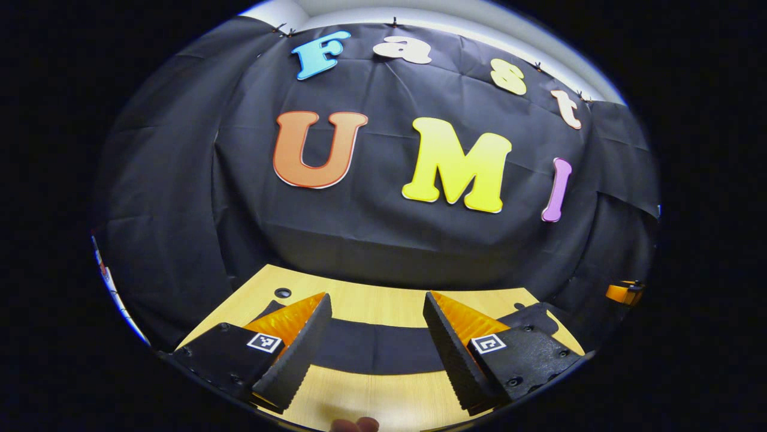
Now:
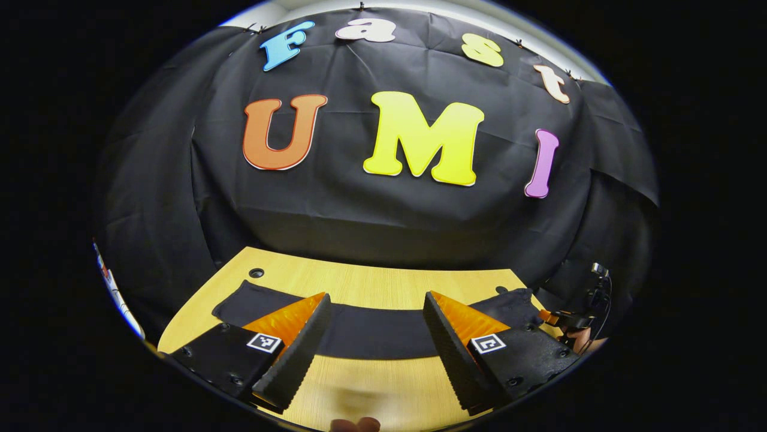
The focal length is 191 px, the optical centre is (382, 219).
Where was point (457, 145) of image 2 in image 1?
[488, 175]
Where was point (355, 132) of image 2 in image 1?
[394, 156]
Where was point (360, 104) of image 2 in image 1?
[400, 128]
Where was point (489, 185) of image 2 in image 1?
[512, 211]
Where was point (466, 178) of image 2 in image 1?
[494, 206]
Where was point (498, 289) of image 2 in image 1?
[516, 305]
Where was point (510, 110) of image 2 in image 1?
[532, 140]
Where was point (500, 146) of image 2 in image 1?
[523, 175]
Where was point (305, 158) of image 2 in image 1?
[342, 179]
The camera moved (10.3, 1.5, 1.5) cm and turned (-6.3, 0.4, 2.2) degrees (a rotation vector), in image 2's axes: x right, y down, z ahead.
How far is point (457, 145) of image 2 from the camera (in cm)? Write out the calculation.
In image 1: (488, 175)
Lens distortion: too large to triangulate
Depth ≈ 49.4 cm
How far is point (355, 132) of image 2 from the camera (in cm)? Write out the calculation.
In image 1: (394, 156)
Lens distortion: too large to triangulate
Depth ≈ 49.1 cm
